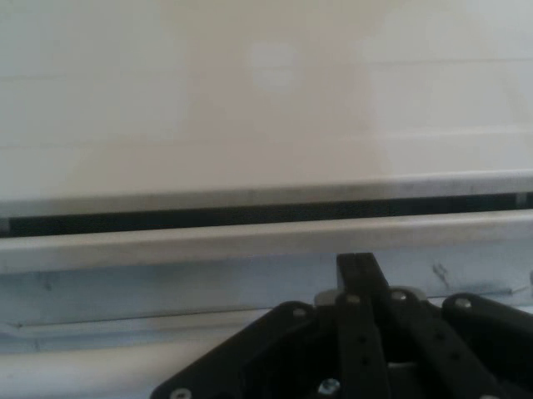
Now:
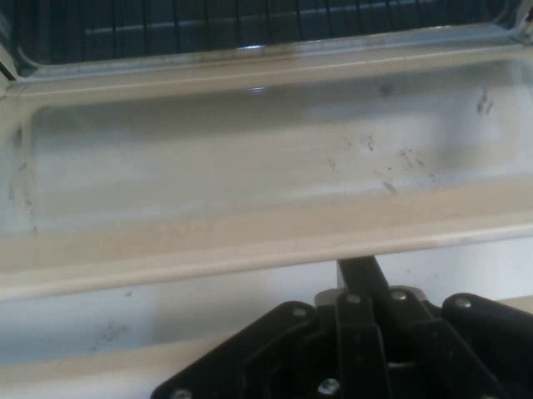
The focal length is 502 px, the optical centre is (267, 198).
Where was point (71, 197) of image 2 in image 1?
out of view
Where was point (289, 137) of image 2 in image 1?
hidden
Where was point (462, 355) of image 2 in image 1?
on the gripper
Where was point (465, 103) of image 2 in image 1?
hidden
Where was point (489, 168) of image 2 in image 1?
out of view
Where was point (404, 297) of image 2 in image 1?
on the gripper
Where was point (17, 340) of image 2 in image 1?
out of view
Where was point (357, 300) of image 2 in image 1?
on the gripper
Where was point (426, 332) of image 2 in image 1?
on the gripper
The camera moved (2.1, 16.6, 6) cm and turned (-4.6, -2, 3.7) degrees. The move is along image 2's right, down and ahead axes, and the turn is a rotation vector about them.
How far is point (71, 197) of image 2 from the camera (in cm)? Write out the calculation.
Same point in image 1: out of view, so can't triangulate
Depth ≈ 39.2 cm
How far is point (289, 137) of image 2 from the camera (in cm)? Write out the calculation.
Same point in image 1: hidden, so can't triangulate
Depth ≈ 40.8 cm
